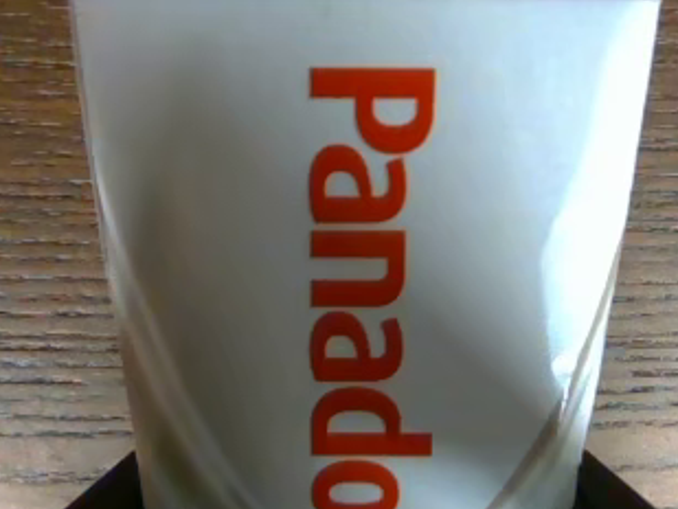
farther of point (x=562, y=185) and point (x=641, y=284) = point (x=641, y=284)
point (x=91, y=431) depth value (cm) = 10.5
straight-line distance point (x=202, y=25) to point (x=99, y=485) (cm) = 5.1
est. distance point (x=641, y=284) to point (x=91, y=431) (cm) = 8.1
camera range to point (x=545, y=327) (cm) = 6.8
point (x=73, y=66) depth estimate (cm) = 8.9
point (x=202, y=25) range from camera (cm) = 6.1
